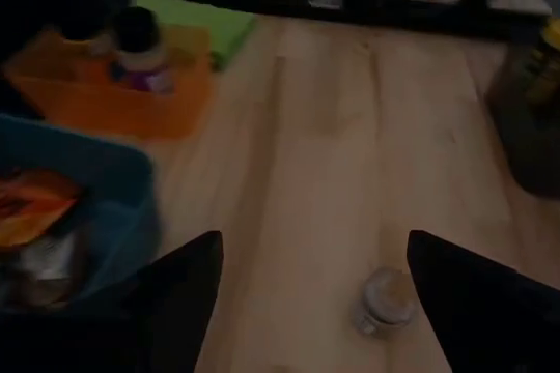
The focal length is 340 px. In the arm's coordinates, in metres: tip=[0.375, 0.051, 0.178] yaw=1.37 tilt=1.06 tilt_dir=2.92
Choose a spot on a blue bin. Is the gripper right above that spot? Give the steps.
Blue bin: at (3, 143)
Spot straight below the gripper: below the picture
Gap right in the picture ≈ -0.258 m
Gap up in the picture ≈ 0.166 m
Picture right, in the arm's axes = (cos(yaw), sin(yaw)) = (cos(1.37), sin(1.37)) = (0.199, 0.980)
Picture up, in the arm's axes = (-sin(yaw), cos(yaw)) = (-0.980, 0.199)
Move = gap right × picture right + gap up × picture up = -0.258 × (0.199, 0.980) + 0.166 × (-0.980, 0.199) = (-0.214, -0.220) m
New position = tip + move = (0.375, 0.051) + (-0.214, -0.220) = (0.161, -0.169) m
Length of the move = √((-0.214)² + (-0.220)²) = 0.307 m
Lined up (within 0.02 m)? 0.307 ≥ 0.02, so no
